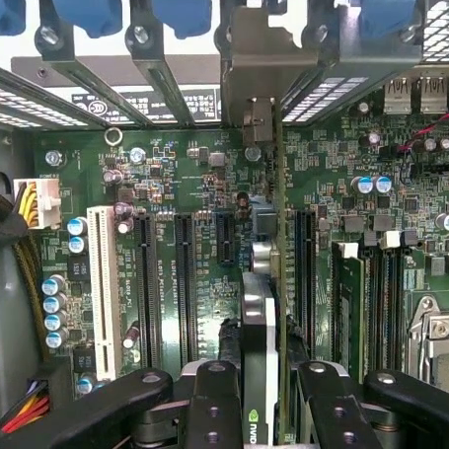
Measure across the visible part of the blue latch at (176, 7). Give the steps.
Real span ≈ 1.1 cm
Edge pixels: (153, 7), (210, 7)
Span in the image = 210 − 153 = 57 px
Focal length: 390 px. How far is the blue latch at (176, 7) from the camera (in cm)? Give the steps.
Depth = focal length × real span / span in the image = 390 × 1.1 / 57 = 7.5 cm
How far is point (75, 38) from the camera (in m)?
0.087
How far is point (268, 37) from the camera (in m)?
0.090
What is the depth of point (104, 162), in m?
0.196
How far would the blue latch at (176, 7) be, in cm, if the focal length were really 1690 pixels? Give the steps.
Depth = focal length × real span / span in the image = 1690 × 1.1 / 57 = 32.6 cm
